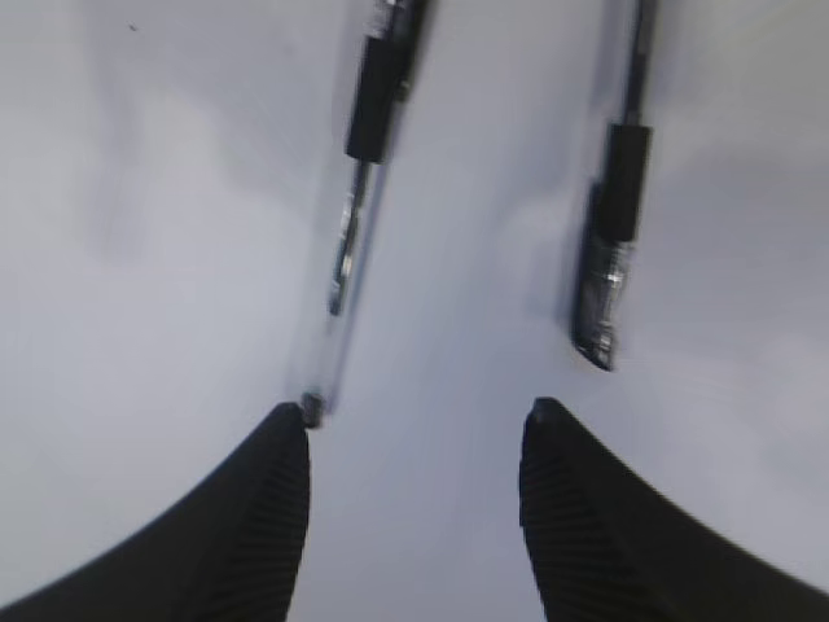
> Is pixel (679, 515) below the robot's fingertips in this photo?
Yes.
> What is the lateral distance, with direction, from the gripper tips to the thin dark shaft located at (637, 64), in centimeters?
Looks like 5.8 cm to the right.
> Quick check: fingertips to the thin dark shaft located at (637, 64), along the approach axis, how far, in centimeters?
6.7 cm in the pointing direction.
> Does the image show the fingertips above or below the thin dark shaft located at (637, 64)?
The fingertips appear below the thin dark shaft located at (637, 64) in the image.
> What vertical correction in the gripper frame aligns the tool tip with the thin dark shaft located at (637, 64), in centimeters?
You'd move 5.8 cm up.
